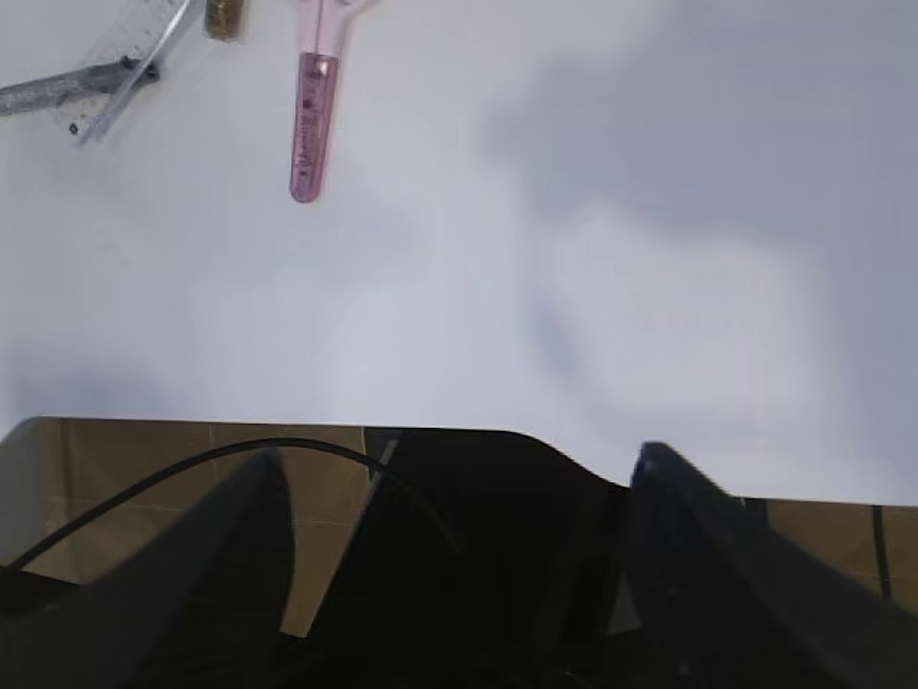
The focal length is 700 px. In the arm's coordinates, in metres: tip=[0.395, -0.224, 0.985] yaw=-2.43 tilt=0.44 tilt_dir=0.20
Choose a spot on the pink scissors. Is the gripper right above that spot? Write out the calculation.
Pink scissors: at (317, 128)
Spot straight below the gripper: (621, 286)
Gap right in the picture ≈ -0.145 m
Gap up in the picture ≈ 0.067 m
Picture right, in the arm's axes = (cos(yaw), sin(yaw)) = (cos(-2.43), sin(-2.43)) = (-0.757, -0.653)
Picture up, in the arm's axes = (-sin(yaw), cos(yaw)) = (0.653, -0.757)
Move = gap right · picture right + gap up · picture up = -0.145 · (-0.757, -0.653) + 0.067 · (0.653, -0.757) = (0.154, 0.044) m
New position = tip + move = (0.395, -0.224) + (0.154, 0.044) = (0.549, -0.180) m
Distance to move = √(0.154² + 0.044²) = 0.160 m
Lined up (within 0.02 m)? 0.160 ≥ 0.02, so no
